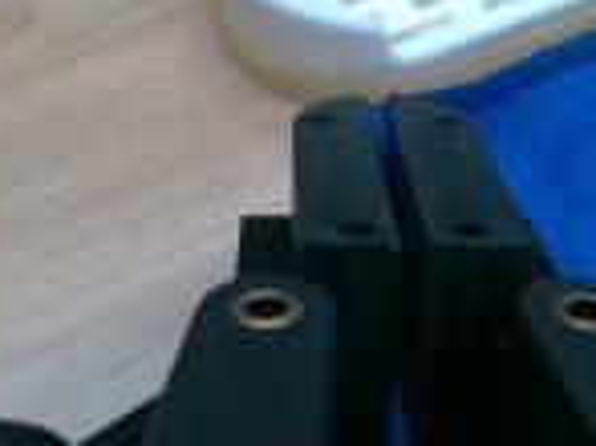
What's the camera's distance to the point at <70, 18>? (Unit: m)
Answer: 0.214
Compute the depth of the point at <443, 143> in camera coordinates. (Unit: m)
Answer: 0.101
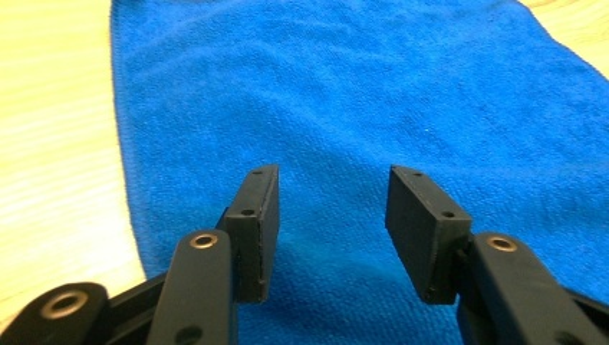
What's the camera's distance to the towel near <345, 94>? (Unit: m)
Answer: 0.180
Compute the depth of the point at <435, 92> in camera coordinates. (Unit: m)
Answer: 0.190
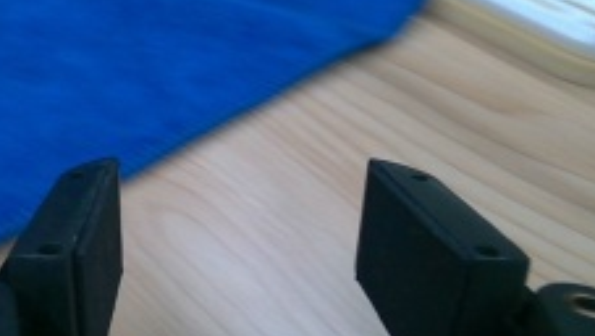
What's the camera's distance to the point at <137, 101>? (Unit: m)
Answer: 0.193
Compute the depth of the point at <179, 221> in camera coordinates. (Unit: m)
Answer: 0.164
